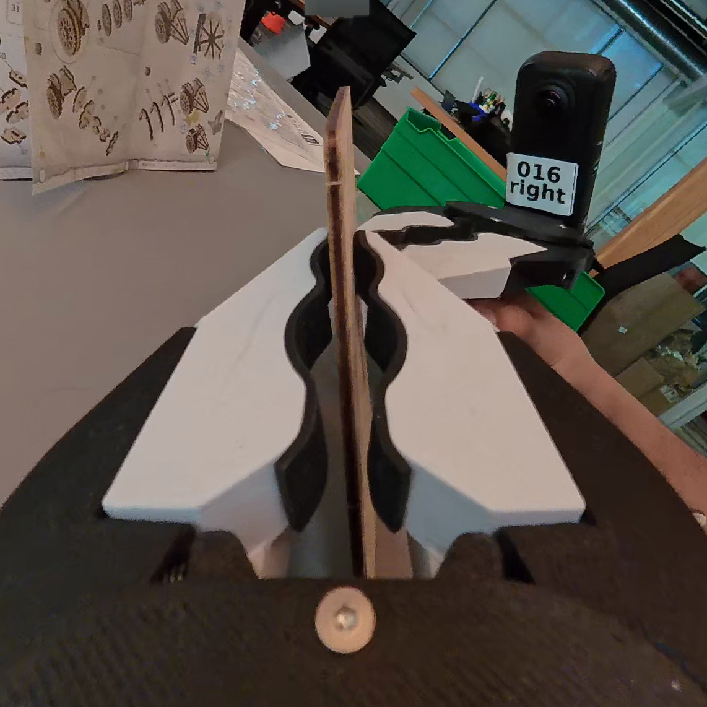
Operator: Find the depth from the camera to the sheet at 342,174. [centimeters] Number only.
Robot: 9.3
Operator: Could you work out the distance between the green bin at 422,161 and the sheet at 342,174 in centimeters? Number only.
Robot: 45.7
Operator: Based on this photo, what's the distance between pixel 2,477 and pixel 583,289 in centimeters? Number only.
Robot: 49.9
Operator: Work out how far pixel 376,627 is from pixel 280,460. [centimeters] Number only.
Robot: 2.5
